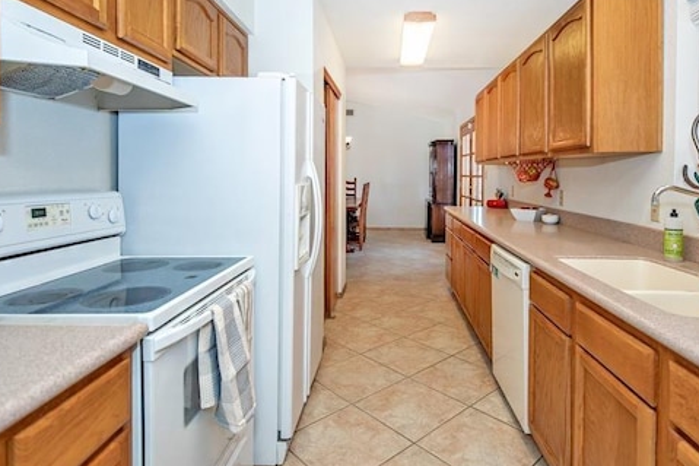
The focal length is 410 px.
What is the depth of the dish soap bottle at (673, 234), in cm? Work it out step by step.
Edge pixels: (673, 208), (673, 260)
True span ≈ 21.9 cm
Span in the image = 260 - 208 = 52 px
Depth = focal length · true span / span in the image = 410 · 21.9 / 52 = 172.7 cm
